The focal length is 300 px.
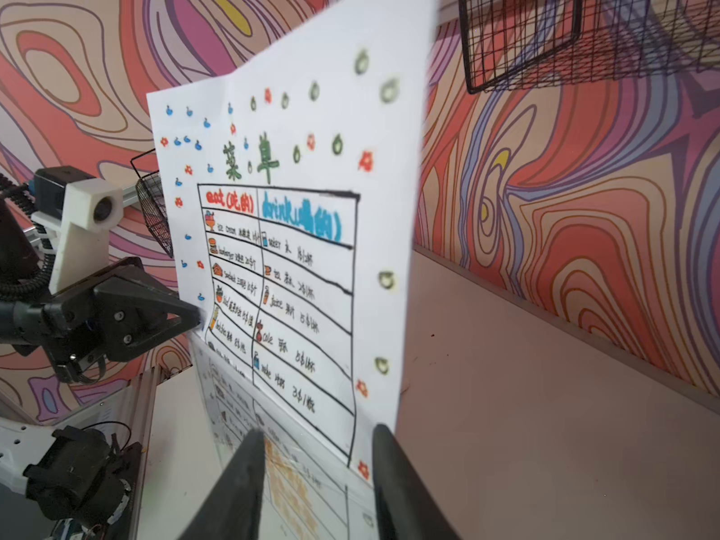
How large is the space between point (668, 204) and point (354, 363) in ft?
1.560

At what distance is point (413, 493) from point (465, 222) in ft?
2.206

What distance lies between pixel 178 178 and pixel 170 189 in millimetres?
16

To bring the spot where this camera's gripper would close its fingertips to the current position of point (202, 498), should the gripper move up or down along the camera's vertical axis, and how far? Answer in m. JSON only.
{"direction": "down", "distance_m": 0.269}

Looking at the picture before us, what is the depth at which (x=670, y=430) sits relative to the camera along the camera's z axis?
1.309 ft

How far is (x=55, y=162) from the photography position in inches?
18.98

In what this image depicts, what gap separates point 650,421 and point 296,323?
1.579 feet

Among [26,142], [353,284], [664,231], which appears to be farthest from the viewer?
[26,142]

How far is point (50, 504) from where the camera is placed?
35.0 cm

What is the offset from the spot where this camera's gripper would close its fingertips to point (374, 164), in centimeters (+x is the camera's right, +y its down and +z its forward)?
(1.5, -7.6, -1.4)

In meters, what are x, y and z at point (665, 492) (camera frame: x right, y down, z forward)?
(0.308, 0.212, 0.355)

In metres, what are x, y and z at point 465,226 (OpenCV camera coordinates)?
(0.223, -0.088, 0.696)

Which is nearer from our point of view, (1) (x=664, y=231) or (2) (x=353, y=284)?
(2) (x=353, y=284)

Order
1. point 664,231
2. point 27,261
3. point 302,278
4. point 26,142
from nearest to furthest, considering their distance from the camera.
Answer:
point 302,278, point 27,261, point 664,231, point 26,142

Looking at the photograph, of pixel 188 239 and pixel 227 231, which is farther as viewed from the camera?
pixel 188 239

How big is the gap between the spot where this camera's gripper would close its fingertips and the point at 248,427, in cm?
14.6

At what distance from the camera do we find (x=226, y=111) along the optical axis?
132 mm

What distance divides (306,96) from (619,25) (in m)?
0.451

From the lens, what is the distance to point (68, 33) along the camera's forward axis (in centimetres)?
44.1

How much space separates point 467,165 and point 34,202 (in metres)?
0.637

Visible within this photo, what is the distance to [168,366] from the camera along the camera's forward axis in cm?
70.8

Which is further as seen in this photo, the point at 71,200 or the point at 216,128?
the point at 71,200

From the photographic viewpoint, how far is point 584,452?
395mm

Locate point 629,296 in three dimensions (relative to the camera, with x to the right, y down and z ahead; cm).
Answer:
(37.4, 3.5, 48.2)

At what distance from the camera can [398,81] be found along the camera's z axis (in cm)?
7.0

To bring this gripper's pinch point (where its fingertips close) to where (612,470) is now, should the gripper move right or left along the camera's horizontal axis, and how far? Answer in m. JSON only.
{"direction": "right", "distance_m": 0.288}

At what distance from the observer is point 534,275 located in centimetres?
59.6
